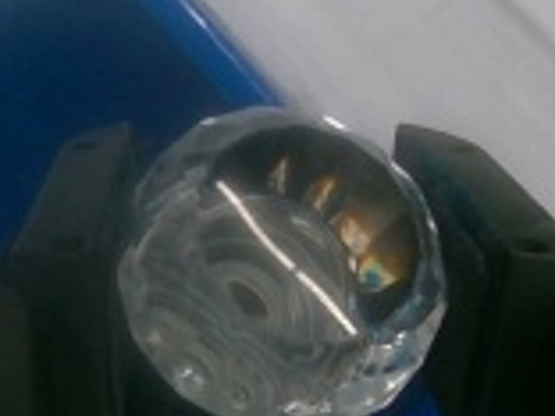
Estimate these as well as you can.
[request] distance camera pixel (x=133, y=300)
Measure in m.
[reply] Around 0.085 meters
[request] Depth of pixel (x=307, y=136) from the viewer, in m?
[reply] Around 0.090 meters
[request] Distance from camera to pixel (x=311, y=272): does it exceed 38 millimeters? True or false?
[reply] True
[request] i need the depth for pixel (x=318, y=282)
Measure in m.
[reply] Around 0.085 meters
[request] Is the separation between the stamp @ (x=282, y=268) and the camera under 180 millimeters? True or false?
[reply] True
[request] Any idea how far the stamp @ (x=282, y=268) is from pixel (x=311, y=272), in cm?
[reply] Around 0.3 centimeters
